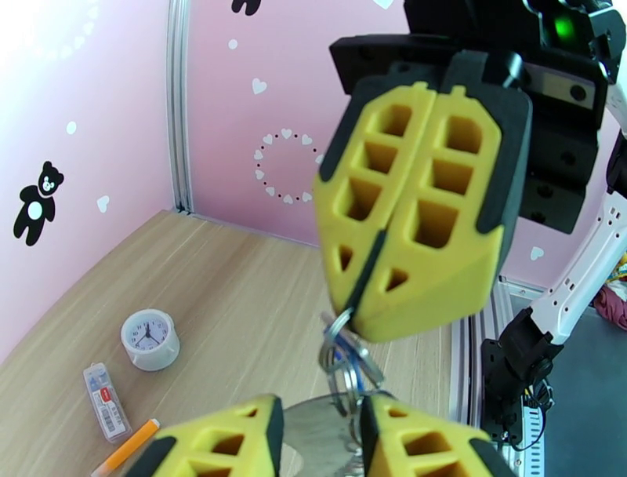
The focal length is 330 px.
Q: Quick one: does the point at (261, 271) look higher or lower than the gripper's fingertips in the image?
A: higher
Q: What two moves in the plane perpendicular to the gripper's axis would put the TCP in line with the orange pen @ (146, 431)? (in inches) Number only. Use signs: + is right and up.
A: [-8.6, -10.3]
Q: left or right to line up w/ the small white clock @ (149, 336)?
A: left
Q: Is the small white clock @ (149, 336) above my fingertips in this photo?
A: yes
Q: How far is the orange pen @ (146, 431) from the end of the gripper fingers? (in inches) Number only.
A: 14.1
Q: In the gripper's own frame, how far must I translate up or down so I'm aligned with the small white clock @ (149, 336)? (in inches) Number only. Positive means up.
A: -8.7
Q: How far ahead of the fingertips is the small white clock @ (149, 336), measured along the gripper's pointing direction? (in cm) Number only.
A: 24.8
